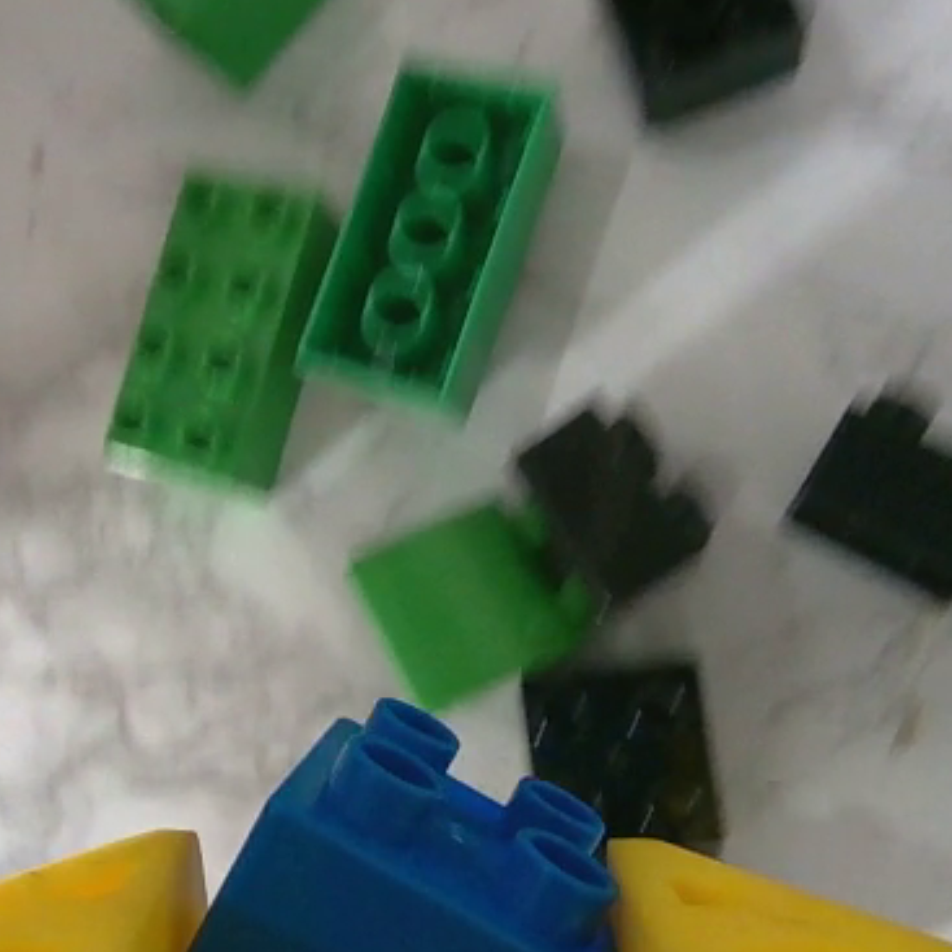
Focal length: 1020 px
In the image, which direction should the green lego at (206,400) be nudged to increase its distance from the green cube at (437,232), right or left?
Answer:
left
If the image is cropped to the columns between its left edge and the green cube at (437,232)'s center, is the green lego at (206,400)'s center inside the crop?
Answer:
yes
